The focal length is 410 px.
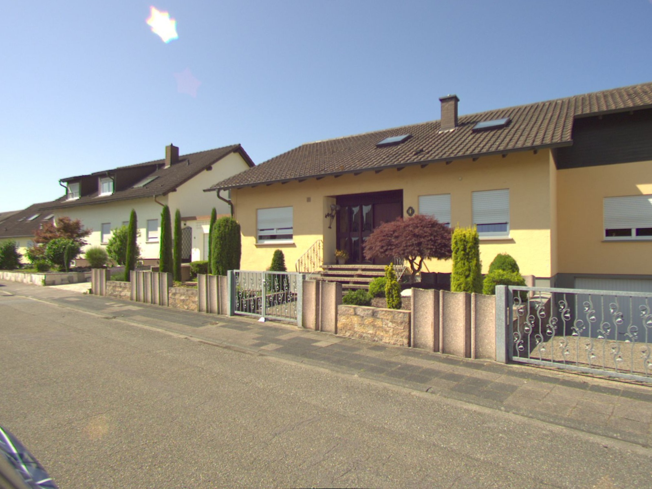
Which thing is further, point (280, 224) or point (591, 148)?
point (280, 224)

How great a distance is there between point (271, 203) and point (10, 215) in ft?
181

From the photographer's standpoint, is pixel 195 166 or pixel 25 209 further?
pixel 25 209

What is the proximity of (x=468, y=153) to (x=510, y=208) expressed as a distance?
1883 mm

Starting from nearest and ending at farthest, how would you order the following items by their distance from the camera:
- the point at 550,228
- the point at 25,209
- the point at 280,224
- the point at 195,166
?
1. the point at 550,228
2. the point at 280,224
3. the point at 195,166
4. the point at 25,209

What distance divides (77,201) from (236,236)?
22064mm

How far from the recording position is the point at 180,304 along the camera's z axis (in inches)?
434

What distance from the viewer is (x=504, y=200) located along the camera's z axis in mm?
10798

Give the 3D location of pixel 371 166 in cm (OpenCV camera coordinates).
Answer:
(143, -241, 1282)

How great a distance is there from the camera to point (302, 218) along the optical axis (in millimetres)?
14236

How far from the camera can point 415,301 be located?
7842mm

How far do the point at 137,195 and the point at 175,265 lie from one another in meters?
9.23

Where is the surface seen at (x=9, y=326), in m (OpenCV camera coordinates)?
(-6.33, 1.60, 8.25)

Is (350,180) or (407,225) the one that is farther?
(350,180)

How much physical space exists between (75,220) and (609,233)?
31857mm

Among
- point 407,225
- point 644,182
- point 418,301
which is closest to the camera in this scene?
point 418,301

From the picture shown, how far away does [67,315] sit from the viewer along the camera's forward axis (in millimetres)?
9956

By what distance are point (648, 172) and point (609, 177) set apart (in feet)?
3.06

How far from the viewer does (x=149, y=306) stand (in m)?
11.0

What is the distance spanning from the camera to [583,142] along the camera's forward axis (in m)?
12.4

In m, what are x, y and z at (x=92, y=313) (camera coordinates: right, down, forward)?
(-5.91, 1.71, 10.43)

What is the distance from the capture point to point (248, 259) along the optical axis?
51.1 feet

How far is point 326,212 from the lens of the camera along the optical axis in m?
14.1
